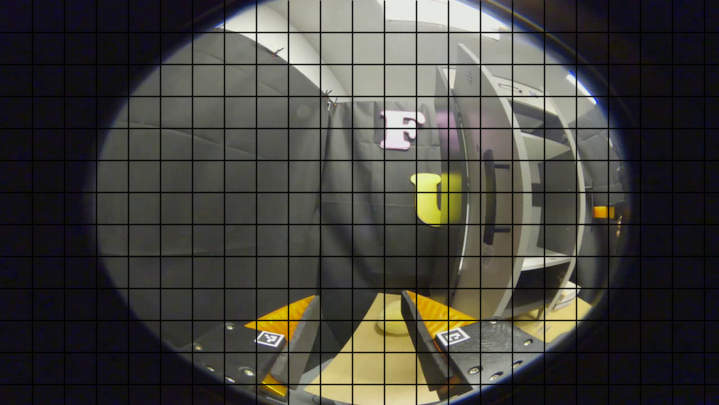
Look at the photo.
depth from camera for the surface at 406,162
I'd estimate 103.3 cm.
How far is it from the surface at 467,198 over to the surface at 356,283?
Just about 82.1 cm.
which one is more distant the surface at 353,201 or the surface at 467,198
The surface at 353,201 is more distant.
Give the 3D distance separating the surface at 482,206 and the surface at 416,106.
I get 119.3 cm.
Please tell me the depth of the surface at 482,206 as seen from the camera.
Maybe 32.5 cm.
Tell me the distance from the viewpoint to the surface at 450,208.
Close to 54.7 cm.
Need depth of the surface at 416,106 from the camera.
The camera is 113.3 cm from the surface at 416,106.
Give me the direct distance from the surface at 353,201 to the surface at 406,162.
Estimated: 41.9 cm.
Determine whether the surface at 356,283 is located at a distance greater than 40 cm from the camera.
yes
